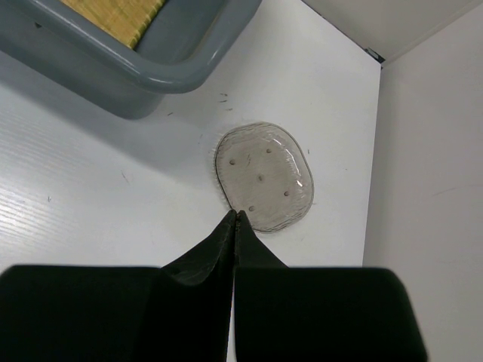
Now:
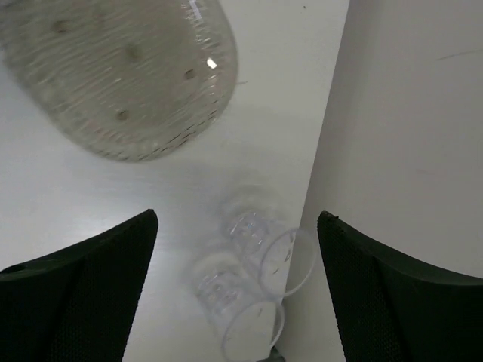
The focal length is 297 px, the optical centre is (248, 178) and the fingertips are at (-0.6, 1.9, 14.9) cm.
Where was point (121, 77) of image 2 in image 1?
[253, 188]
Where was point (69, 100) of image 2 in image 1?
[229, 195]
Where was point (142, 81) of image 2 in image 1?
[262, 192]
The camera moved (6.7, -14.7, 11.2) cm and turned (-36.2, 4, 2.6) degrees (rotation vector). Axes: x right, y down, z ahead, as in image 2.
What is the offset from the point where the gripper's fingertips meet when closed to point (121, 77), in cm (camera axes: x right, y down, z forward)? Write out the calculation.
Same point in image 1: (253, 188)
Lens distortion: small
Corrected for the turn = (253, 188) rotated by (36.2, -4, -2.6) degrees = (226, -24)
Disparity in x = 226 - 121 = 105 px
Pixels from centre = 226 - 248 = -22 px
Depth = (focal length * move right - pixels from centre * move ahead) / disparity = (297 * 6.7 - (-22) * 11.2) / 105 = (1989.9 - (-246.4)) / 105 = 2236.3 / 105 = 21.3 cm
Right of the camera: about -9.2 cm
Down from the camera: about -7.4 cm
Offset = (right, down, depth) - fingertips = (-9.2, -7.4, 21.3) - (-0.6, 1.9, 14.9) = (-8.6, -9.3, 6.4) cm
Between the fingers? no
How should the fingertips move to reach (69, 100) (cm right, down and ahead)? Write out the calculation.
Same point in image 1: (229, 195)
Lens distortion: small
Corrected for the turn = (229, 195) rotated by (36.2, -4, -2.6) degrees = (198, -13)
Disparity in x = 198 - 69 = 129 px
Pixels from centre = 198 - 248 = -50 px
Depth = (focal length * move right - pixels from centre * move ahead) / disparity = (297 * 6.7 - (-50) * 11.2) / 129 = (1989.9 - (-560)) / 129 = 2549.9 / 129 = 19.8 cm
Right of the camera = (x - centre x) * depth / focal length = (69 - 248) * 19.8 / 297 = -11.9 cm
Down from the camera = (y - centre y) * depth / focal length = (100 - 178) * 19.8 / 297 = -5.2 cm
Offset = (right, down, depth) - fingertips = (-11.9, -5.2, 19.8) - (-0.6, 1.9, 14.9) = (-11.3, -7.1, 4.9) cm
Between the fingers? no
